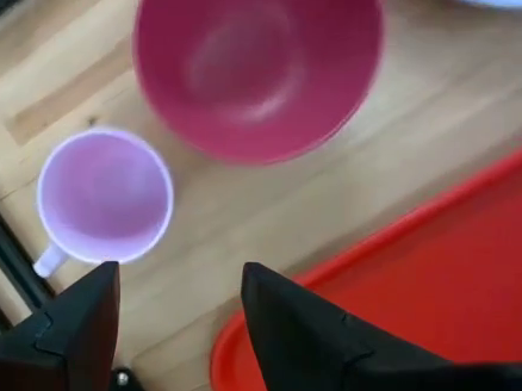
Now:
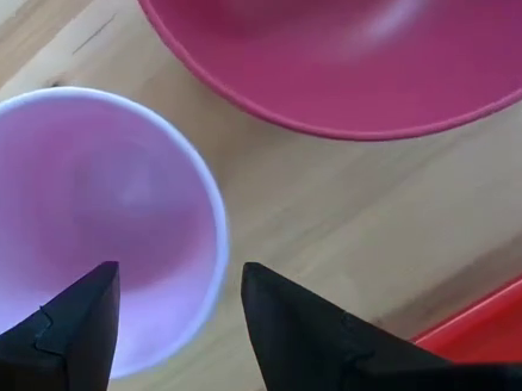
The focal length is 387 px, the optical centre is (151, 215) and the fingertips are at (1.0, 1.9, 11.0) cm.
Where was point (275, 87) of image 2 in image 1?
[210, 137]
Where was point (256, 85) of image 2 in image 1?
[199, 135]
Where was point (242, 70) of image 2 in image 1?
[194, 127]
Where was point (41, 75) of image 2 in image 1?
[84, 114]
